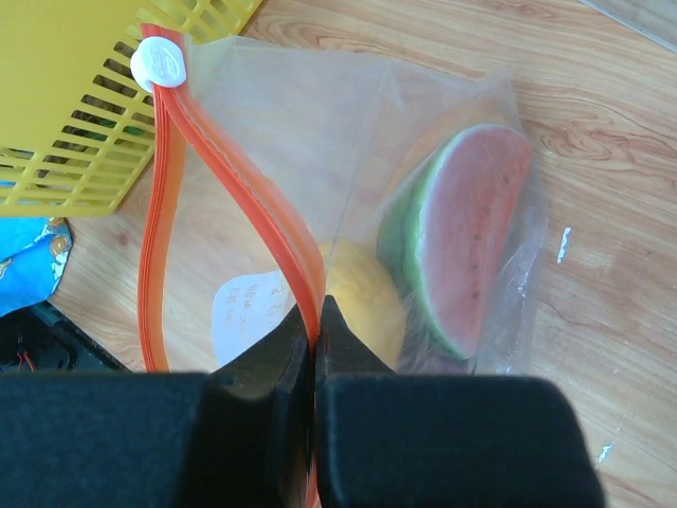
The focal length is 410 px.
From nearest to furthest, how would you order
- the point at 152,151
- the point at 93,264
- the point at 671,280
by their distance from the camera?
the point at 671,280
the point at 152,151
the point at 93,264

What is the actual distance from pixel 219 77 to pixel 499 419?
412 mm

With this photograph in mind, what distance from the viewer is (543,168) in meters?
0.296

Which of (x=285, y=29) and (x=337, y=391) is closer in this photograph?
(x=337, y=391)

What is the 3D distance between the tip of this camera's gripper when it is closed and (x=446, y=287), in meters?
0.132

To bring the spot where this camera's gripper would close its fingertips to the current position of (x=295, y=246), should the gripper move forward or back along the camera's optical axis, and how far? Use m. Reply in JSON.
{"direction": "back", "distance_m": 0.038}

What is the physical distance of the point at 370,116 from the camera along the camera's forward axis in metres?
0.346

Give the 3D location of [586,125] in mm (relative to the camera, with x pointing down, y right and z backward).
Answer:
(-89, 177, -287)

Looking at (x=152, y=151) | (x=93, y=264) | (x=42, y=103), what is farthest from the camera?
(x=93, y=264)

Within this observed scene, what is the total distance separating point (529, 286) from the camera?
29.5 cm

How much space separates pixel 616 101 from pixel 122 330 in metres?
0.485

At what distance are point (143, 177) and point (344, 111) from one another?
0.748 feet

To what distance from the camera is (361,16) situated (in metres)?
0.351

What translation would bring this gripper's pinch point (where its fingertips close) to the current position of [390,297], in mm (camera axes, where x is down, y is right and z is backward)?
(11, 42, -119)

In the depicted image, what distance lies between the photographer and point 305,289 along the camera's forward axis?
4.34 inches

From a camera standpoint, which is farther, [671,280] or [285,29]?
[285,29]

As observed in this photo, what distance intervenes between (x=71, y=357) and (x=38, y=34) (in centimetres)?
33.3

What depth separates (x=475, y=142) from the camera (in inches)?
10.19

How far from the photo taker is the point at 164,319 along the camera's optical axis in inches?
16.27

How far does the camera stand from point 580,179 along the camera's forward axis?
287 millimetres

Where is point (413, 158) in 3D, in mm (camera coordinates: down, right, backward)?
(-75, 63, -332)

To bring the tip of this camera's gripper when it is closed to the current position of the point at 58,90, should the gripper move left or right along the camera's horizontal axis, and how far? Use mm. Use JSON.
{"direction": "left", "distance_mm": 194}

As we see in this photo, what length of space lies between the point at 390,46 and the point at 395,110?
0.180ft

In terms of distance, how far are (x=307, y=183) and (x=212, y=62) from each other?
5.94 inches

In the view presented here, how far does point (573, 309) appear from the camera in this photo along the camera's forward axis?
0.936 feet

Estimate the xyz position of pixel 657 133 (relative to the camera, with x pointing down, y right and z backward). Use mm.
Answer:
(-78, 215, -272)

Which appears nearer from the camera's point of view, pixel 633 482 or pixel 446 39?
pixel 633 482
